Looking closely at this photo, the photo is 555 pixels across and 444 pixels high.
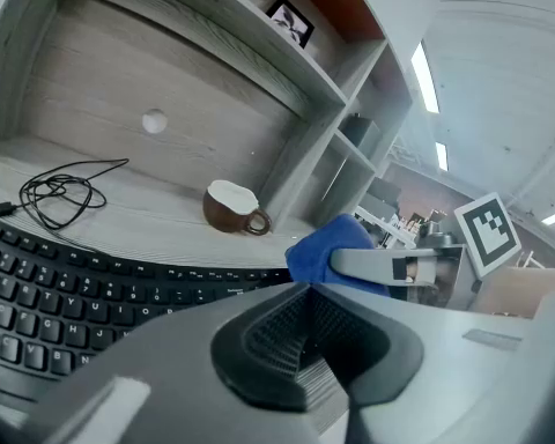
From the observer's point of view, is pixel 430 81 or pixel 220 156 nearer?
pixel 220 156

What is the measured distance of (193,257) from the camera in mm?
230

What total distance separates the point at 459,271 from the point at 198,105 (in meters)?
0.472

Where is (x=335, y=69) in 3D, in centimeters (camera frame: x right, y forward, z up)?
(14.0, 33.6, 39.9)

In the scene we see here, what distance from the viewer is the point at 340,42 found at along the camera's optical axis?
0.997 ft

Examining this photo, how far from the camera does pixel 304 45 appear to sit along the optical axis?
0.268m

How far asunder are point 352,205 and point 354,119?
11.23 inches

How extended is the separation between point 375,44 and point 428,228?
444 millimetres

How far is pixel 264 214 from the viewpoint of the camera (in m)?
0.320

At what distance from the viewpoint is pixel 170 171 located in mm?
357

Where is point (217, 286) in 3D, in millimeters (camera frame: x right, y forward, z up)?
(-62, 177, -66)

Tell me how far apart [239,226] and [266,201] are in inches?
6.00

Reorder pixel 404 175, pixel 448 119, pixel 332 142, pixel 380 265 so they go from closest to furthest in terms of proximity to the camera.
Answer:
1. pixel 380 265
2. pixel 332 142
3. pixel 448 119
4. pixel 404 175

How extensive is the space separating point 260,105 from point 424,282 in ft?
1.441

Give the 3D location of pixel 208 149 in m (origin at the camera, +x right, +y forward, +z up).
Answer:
(-0.160, 0.369, 0.159)

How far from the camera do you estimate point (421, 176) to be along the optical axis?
3965 mm

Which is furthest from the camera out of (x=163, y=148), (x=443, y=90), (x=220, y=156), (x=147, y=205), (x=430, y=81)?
(x=443, y=90)

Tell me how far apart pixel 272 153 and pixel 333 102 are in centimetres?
20.2

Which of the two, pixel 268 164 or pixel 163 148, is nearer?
pixel 163 148

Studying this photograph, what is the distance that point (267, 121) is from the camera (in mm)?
384

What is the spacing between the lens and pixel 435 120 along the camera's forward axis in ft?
6.689

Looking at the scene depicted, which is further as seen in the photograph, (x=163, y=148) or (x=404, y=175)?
(x=404, y=175)

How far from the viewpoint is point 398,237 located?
6.056 ft
